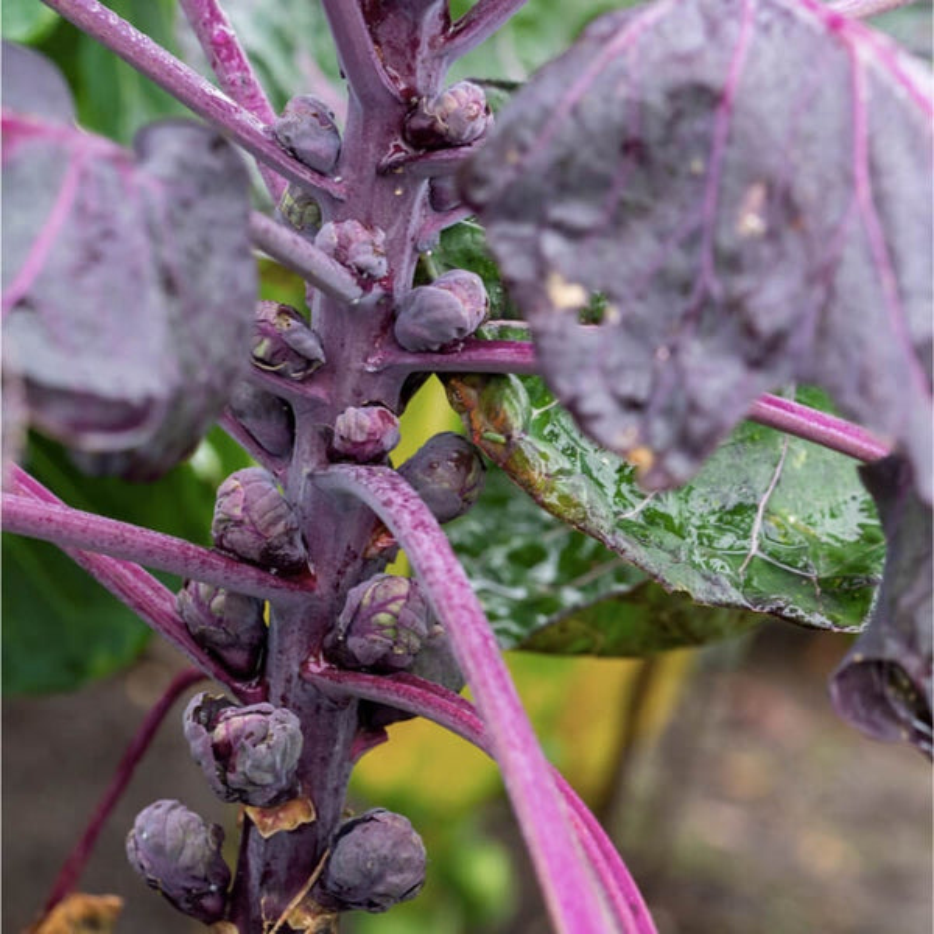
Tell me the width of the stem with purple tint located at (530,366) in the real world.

Approximately 0.9 cm

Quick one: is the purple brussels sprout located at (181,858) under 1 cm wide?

No

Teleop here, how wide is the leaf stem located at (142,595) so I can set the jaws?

Approximately 1.0 cm

